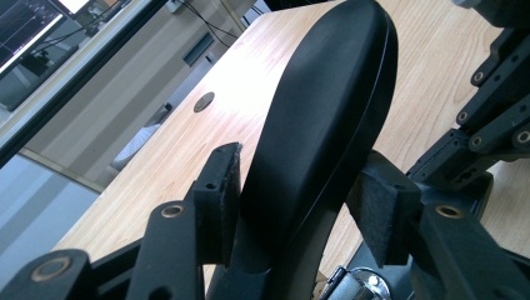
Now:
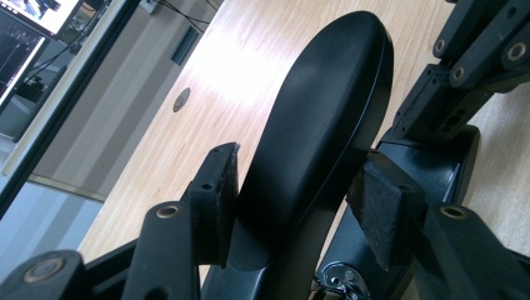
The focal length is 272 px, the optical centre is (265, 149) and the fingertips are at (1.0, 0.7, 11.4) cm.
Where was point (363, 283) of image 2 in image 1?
[386, 288]
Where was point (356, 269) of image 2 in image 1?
[380, 276]
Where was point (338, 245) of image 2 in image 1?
[362, 254]
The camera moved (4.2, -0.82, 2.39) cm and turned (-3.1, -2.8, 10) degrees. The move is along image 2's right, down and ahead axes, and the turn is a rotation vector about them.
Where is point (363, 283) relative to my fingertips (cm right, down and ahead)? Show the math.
In image 1: (386, 288)
Lens distortion: small
Without the rotation = (386, 288) rotated by (3.1, 2.8, -10) degrees = (420, 249)
Shift in x = 420 − 363 = 57 px
Pixels from centre = 420 − 265 = 155 px
Depth = (focal length × move right − pixels from centre × move ahead) / shift = (272 × 4.2 − 155 × 2.39) / 57 = (1142.4 − 370.45) / 57 = 771.95 / 57 = 13.5 cm
Right of the camera = (x − centre x) × depth / focal length = (363 − 265) × 13.5 / 272 = 4.9 cm
Down from the camera = (y − centre y) × depth / focal length = (283 − 149) × 13.5 / 272 = 6.7 cm
Offset = (right, down, depth) − fingertips = (4.9, 6.7, 13.5) − (1.0, 0.7, 11.4) = (3.9, 6.0, 2.1) cm
Between the fingers? no
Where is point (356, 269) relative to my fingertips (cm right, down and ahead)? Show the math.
In image 1: (380, 276)
Lens distortion: small
Without the rotation = (380, 276) rotated by (3.1, 2.8, -10) degrees = (413, 238)
Shift in x = 413 − 356 = 57 px
Pixels from centre = 413 − 265 = 148 px
Depth = (focal length × move right − pixels from centre × move ahead) / shift = (272 × 4.2 − 148 × 2.39) / 57 = (1142.4 − 353.72) / 57 = 788.68 / 57 = 13.8 cm
Right of the camera = (x − centre x) × depth / focal length = (356 − 265) × 13.8 / 272 = 4.6 cm
Down from the camera = (y − centre y) × depth / focal length = (269 − 149) × 13.8 / 272 = 6.1 cm
Offset = (right, down, depth) − fingertips = (4.6, 6.1, 13.8) − (1.0, 0.7, 11.4) = (3.6, 5.4, 2.4) cm
Between the fingers? no
